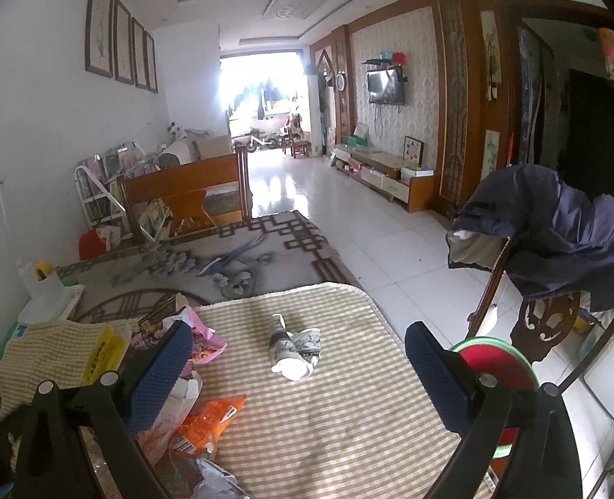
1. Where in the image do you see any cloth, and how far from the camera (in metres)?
(340, 424), 0.26 m
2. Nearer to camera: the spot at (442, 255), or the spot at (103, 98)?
The spot at (103, 98)
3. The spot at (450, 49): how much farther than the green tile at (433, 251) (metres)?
Not found
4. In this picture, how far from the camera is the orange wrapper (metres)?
Approximately 0.21 m
